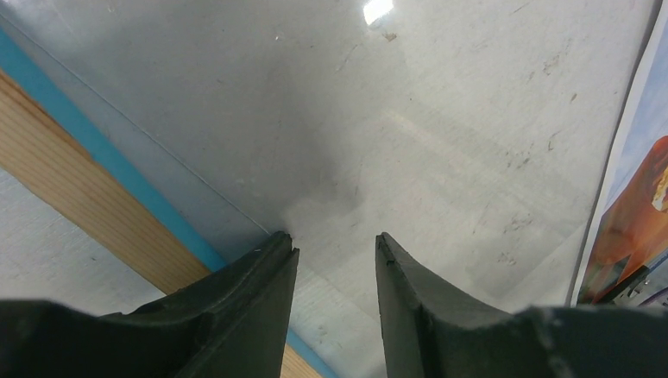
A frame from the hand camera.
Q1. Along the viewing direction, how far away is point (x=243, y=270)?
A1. Roughly 9.9 cm.

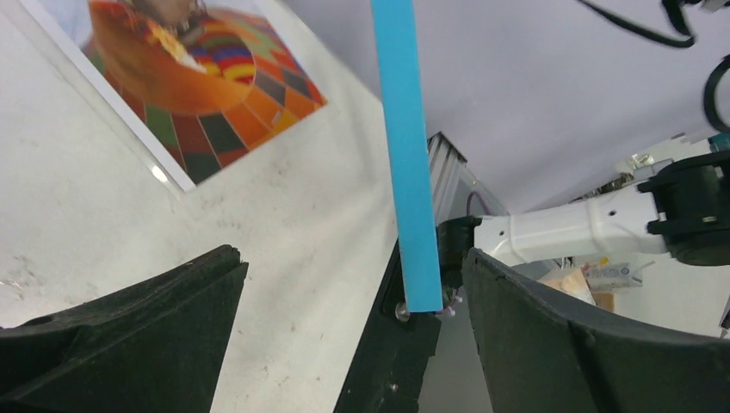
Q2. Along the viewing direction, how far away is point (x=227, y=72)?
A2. Roughly 50.6 cm.

